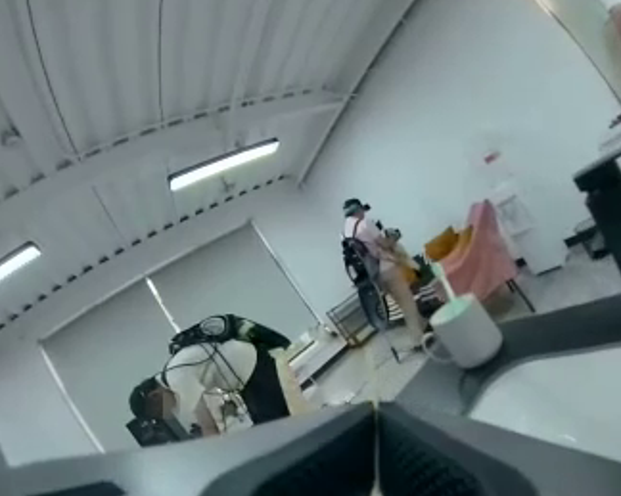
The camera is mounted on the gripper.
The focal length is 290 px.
Query: Next: point (299, 215) or the cup at (460, 330), which is closer to the camera?
[1] point (299, 215) [2] the cup at (460, 330)
Result: 2
Query: Report the depth value at point (526, 274).
[1] 2.0 ft [2] 3.8 ft [3] 13.4 ft [4] 7.1 ft
Result: 4
Query: What depth does the camera see point (137, 169) at?
[1] 8.7 ft [2] 4.4 ft
Result: 1
